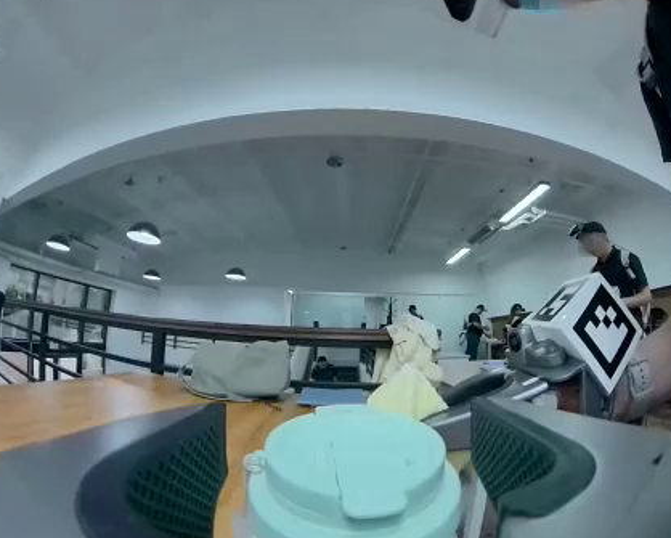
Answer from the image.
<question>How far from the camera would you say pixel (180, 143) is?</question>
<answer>143.2 centimetres</answer>
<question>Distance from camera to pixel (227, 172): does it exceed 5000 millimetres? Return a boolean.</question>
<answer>false</answer>
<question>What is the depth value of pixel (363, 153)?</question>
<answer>317.9 centimetres</answer>
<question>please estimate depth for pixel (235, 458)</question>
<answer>34.0 centimetres</answer>
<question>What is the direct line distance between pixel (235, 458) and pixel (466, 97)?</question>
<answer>191.6 centimetres</answer>
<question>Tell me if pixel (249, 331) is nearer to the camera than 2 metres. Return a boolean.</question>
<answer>true</answer>
